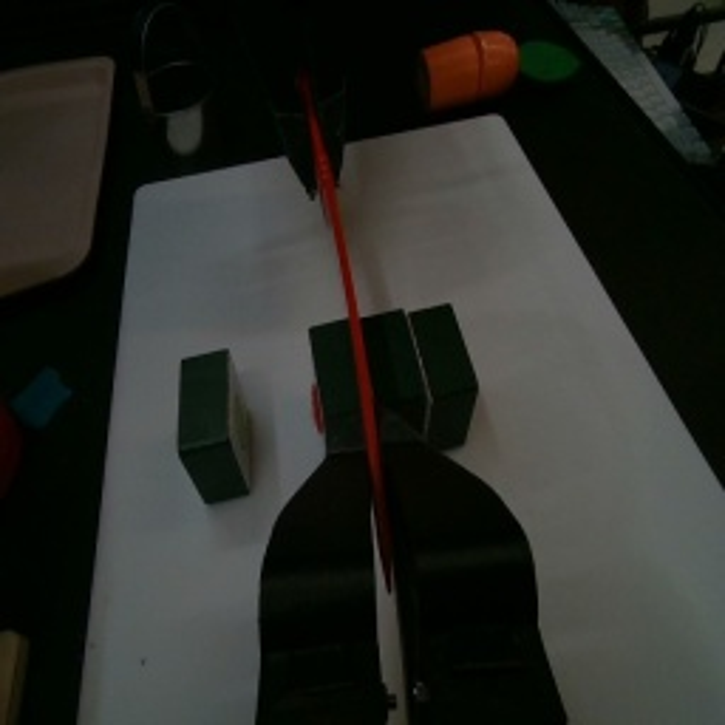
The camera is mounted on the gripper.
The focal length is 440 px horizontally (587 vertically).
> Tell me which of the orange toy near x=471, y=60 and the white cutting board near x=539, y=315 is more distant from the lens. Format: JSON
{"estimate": "orange toy"}
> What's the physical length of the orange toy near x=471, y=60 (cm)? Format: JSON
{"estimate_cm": 7.9}
